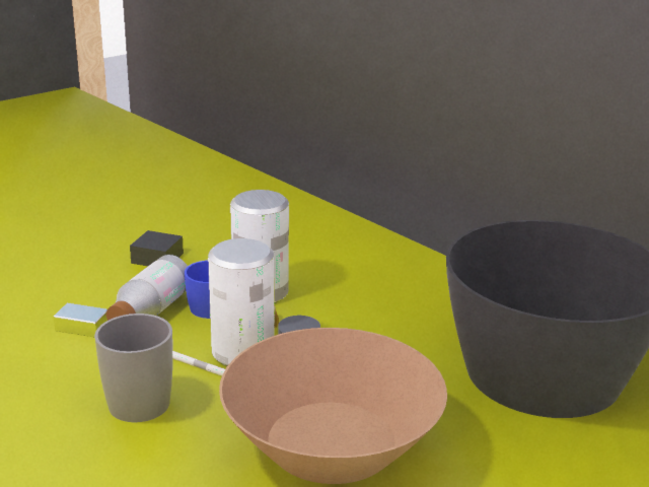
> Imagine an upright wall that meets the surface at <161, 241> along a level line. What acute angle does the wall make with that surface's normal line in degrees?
0
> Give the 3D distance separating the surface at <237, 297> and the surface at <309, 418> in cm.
14.0
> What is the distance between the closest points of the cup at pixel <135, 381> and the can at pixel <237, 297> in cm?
6.5
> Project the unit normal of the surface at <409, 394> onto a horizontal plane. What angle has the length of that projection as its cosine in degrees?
35
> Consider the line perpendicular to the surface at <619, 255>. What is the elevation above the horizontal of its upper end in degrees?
10
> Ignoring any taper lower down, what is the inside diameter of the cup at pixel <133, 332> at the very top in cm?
6.6
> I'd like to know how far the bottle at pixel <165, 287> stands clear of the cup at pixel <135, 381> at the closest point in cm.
8.6
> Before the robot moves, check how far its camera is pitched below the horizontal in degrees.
26
